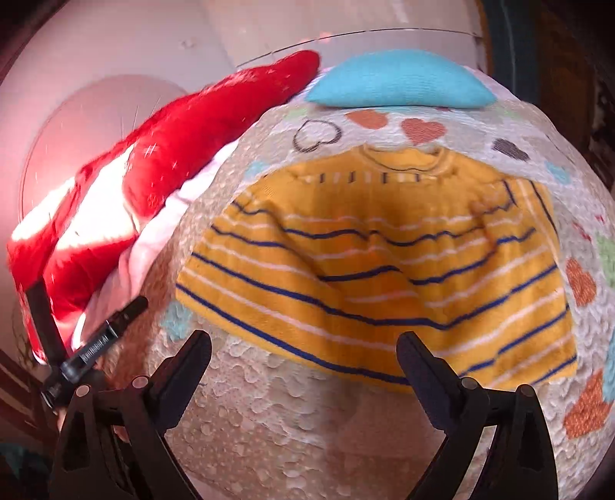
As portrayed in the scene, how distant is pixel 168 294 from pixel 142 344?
8.5cm

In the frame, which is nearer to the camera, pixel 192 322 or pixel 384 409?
pixel 384 409

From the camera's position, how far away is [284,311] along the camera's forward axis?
0.190 meters

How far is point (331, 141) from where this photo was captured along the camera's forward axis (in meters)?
0.399

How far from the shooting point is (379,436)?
0.135 m

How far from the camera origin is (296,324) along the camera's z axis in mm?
179

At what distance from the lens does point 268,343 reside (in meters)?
0.185

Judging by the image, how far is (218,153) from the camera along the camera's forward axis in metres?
0.566

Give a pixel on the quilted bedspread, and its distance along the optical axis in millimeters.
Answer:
(292, 415), 165 millimeters

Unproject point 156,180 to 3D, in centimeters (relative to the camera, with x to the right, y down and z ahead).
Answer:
(-33.5, -19.2, 43.7)

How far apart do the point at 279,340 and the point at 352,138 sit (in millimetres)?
366

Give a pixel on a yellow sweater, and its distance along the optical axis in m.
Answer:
(377, 269), 0.176 m

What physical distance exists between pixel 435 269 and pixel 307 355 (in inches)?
4.73

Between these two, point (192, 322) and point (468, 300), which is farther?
point (192, 322)

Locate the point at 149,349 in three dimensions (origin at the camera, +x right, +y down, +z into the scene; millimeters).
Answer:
(-205, 113, 251)

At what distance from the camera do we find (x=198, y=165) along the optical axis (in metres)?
0.533

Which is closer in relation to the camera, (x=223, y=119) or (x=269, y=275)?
(x=269, y=275)

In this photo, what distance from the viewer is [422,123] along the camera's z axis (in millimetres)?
343

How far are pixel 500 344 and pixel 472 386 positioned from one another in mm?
83
